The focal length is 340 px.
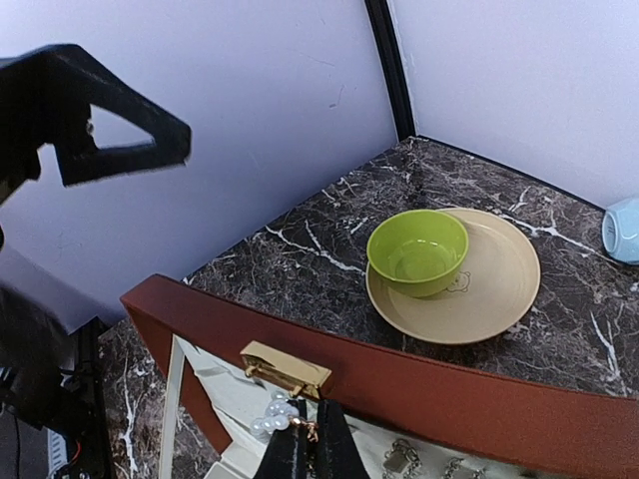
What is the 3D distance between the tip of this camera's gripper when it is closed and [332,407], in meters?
0.013

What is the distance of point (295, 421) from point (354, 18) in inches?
25.54

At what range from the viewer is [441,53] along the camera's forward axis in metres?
0.496

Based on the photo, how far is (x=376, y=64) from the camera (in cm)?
60.3

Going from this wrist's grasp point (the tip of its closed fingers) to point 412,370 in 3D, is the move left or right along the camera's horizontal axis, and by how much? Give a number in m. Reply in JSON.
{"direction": "right", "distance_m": 0.031}

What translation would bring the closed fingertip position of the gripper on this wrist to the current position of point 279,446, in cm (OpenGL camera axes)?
(-0.7, 0.5, 2.6)

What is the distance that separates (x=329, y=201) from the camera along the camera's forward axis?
56.8 cm

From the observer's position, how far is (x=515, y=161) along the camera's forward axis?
19.32 inches

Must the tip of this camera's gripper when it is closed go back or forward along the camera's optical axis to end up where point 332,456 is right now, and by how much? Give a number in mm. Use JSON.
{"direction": "back", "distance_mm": 30}

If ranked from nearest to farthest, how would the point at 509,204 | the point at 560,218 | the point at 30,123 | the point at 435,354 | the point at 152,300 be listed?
the point at 30,123 < the point at 152,300 < the point at 435,354 < the point at 560,218 < the point at 509,204

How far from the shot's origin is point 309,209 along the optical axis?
0.567 m

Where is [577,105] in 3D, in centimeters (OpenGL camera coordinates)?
(35.7, 18.0, -33.5)

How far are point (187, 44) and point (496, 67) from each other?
46.4cm

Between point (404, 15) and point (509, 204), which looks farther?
point (404, 15)

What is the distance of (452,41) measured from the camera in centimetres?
46.1

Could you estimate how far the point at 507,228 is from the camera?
1.213 ft

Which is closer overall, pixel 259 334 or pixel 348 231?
pixel 259 334

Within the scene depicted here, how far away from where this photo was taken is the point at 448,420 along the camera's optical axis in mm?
79

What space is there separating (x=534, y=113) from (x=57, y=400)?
0.748 metres

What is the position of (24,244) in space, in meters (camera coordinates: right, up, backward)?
(-0.453, -0.007, -0.412)

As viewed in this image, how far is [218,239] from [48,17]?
464mm

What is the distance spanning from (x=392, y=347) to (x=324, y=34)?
51.1 centimetres

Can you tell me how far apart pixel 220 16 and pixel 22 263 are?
0.501 m

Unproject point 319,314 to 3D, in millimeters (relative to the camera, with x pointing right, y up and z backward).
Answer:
(12, -88, -401)

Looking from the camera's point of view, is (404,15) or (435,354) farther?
(404,15)

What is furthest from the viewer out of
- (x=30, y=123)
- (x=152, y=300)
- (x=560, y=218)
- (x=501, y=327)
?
(x=560, y=218)

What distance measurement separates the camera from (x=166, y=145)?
11.9 cm
